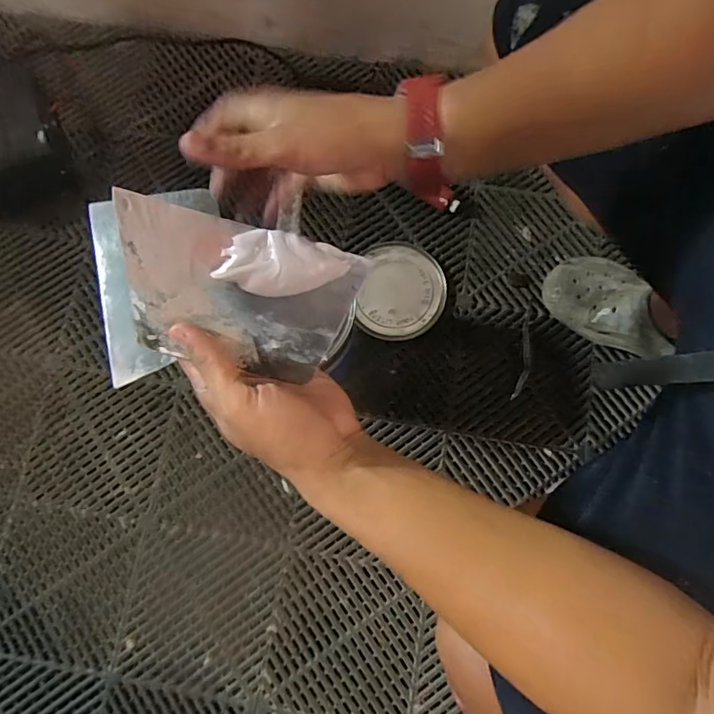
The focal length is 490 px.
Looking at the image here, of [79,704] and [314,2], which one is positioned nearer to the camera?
[79,704]

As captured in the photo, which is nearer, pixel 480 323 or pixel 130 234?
pixel 130 234

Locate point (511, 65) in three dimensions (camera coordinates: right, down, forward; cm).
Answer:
(9.6, -18.1, 30.7)

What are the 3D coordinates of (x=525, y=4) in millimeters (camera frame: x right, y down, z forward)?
(145, -304, 425)

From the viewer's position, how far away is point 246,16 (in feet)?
2.767

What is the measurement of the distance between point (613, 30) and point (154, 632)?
80.3 centimetres

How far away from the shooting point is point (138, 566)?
68.6 cm

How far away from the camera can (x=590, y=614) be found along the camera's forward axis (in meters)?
0.262

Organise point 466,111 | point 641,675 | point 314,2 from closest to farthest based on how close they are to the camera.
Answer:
point 641,675 < point 466,111 < point 314,2

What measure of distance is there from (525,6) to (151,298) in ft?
1.299

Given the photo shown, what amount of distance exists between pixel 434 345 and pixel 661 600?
516 millimetres

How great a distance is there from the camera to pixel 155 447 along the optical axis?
2.375 feet

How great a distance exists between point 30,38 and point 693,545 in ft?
3.811

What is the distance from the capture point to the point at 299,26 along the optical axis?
837 millimetres

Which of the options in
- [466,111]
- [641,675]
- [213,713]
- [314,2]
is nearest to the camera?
[641,675]

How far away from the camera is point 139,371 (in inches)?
13.73

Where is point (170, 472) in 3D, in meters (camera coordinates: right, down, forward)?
(-0.269, 0.167, 0.715)

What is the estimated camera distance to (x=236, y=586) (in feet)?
2.222

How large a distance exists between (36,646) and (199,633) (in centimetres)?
22.5

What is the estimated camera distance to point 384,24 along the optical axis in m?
0.780

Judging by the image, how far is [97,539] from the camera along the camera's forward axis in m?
0.697

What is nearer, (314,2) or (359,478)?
(359,478)

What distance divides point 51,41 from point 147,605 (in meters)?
0.932
